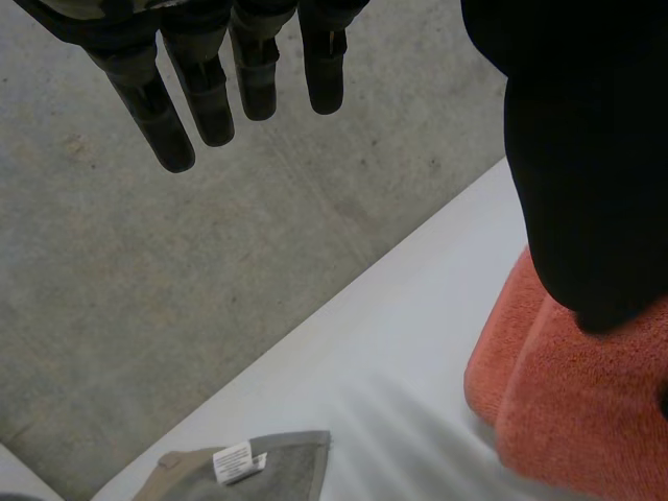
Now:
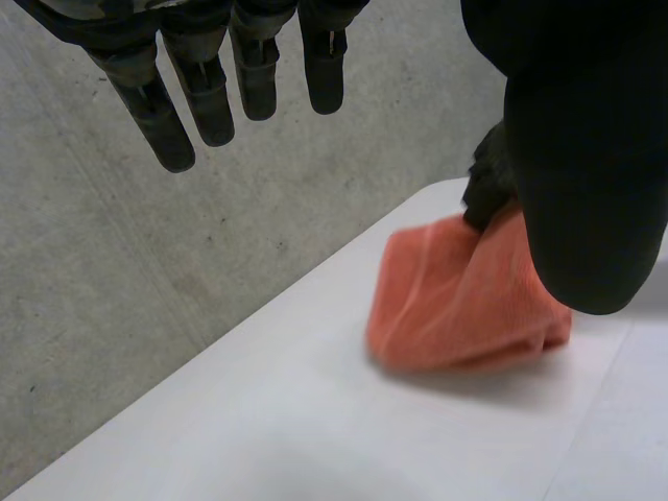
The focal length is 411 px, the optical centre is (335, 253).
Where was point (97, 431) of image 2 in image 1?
[285, 337]
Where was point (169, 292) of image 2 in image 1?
[332, 215]
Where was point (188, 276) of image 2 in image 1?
[347, 199]
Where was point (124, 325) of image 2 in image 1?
[297, 246]
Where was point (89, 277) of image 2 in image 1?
[264, 204]
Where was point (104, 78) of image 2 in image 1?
hidden
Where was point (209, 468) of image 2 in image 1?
[387, 348]
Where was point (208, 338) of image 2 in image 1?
[370, 258]
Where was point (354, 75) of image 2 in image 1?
out of view
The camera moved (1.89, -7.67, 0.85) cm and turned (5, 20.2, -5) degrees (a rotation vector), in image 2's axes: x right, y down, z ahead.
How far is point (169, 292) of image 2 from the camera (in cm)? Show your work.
Match in image 1: (332, 215)
Lens distortion: small
Without the rotation = (332, 215) rotated by (-5, -20.2, 5) degrees = (183, 243)
Disparity in y = 243 - 292 = -49 px
Pixels from centre = 243 - 253 = -10 px
Depth = (focal length * move down - pixels from centre * move ahead) / disparity = (411 * (-7.67) - (-10) * 0.85) / (-49) = (-3152.37 - (-8.5)) / (-49) = -3143.87 / (-49) = 64.2 cm
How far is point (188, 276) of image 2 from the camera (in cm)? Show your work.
Match in image 1: (347, 199)
Lens distortion: small
Without the rotation = (347, 199) rotated by (-5, -20.2, 5) degrees = (201, 228)
Disparity in y = 228 - 276 = -48 px
Pixels from centre = 228 - 253 = -25 px
Depth = (focal length * move down - pixels from centre * move ahead) / disparity = (411 * (-7.67) - (-25) * 0.85) / (-48) = (-3152.37 - (-21.25)) / (-48) = -3131.12 / (-48) = 65.2 cm
